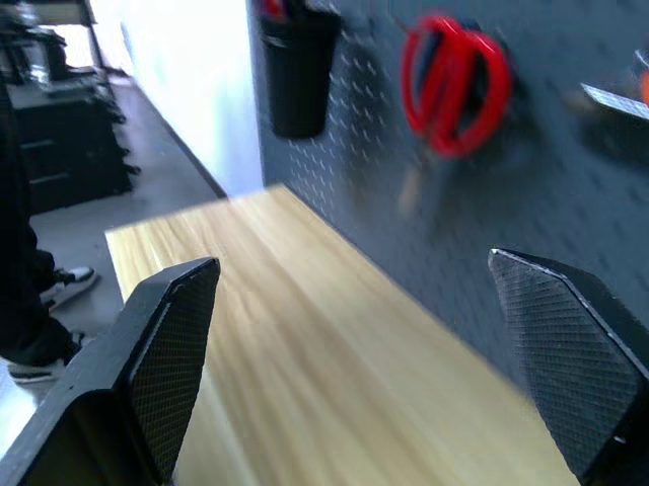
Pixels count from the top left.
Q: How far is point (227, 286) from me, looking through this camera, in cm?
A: Approx. 48.7 cm.
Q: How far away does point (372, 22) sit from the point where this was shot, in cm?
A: Approx. 35.3 cm.
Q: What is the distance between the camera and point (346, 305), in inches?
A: Approx. 17.8 in.
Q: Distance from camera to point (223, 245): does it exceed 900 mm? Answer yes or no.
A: No.
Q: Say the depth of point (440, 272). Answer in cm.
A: Approx. 42.2 cm.
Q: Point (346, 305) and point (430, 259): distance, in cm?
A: Approx. 10.6 cm.
